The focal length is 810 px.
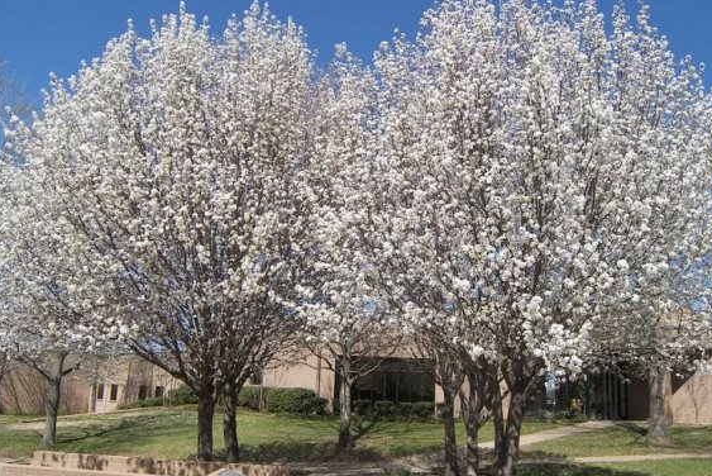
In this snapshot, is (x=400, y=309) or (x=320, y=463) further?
(x=320, y=463)

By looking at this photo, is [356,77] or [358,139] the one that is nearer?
[358,139]

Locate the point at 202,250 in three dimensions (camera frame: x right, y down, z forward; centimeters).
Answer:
(-259, 20, 1366)

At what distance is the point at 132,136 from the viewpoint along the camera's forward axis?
15.1 meters

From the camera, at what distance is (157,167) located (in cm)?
1415

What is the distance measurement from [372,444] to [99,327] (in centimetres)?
1363

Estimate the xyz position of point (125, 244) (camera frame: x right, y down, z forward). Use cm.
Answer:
(-414, 13, 1454)

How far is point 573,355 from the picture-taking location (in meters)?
10.2

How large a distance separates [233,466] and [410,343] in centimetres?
794

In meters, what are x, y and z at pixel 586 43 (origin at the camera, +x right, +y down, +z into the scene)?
(4.07, -3.43, 14.33)

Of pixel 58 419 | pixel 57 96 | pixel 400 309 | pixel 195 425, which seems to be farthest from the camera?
pixel 58 419

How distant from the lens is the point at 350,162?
1534cm

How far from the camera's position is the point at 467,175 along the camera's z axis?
38.2ft

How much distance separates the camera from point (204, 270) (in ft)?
48.5

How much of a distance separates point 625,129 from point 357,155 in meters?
4.53

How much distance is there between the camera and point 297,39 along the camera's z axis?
57.2ft

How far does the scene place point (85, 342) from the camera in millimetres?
17497

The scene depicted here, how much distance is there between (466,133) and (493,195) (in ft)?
5.05

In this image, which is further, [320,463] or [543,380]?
[320,463]

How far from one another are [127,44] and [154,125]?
7.23 ft

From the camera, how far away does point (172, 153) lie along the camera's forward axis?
1461 cm

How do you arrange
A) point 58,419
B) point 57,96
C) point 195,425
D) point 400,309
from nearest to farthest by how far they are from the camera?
point 400,309
point 57,96
point 195,425
point 58,419

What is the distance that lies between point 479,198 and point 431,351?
20.9ft
